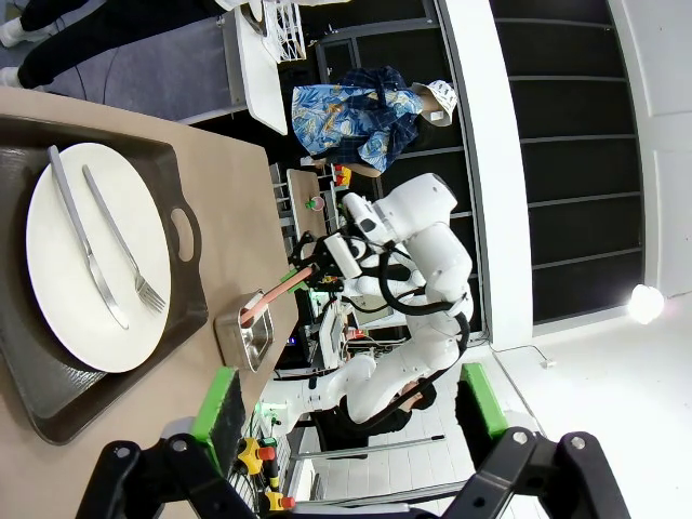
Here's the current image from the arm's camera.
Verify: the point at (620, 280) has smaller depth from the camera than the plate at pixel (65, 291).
no
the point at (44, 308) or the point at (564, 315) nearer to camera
the point at (44, 308)
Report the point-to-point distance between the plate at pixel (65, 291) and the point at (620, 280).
6.35 metres
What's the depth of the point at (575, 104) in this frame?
4.27 metres
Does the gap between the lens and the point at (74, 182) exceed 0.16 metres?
yes
